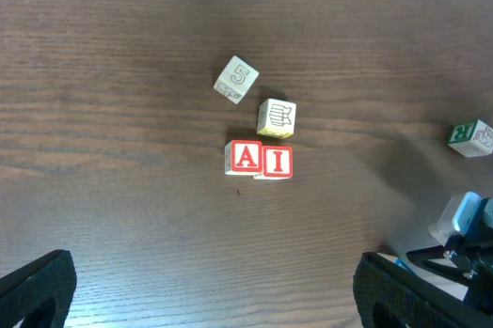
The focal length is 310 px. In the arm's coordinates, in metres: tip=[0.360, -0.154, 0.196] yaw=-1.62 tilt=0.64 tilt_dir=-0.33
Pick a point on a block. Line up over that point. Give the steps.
Block: pixel (238, 77)
Going straight down, the gripper lands at: (168, 226)
Gap right in the picture ≈ 0.060 m
Gap up in the picture ≈ 0.141 m
Picture right, in the arm's axes = (cos(yaw), sin(yaw)) = (cos(-1.62), sin(-1.62)) = (-0.049, -0.999)
Picture up, in the arm's axes = (-sin(yaw), cos(yaw)) = (0.999, -0.049)
Move = gap right × picture right + gap up × picture up = 0.060 × (-0.049, -0.999) + 0.141 × (0.999, -0.049) = (0.138, -0.067) m
Goal = tip + move = (0.360, -0.154) + (0.138, -0.067) = (0.498, -0.221) m
Distance to move = √(0.138² + (-0.067)²) = 0.153 m
Already lined up (within 0.02 m)? 0.153 ≥ 0.02, so no
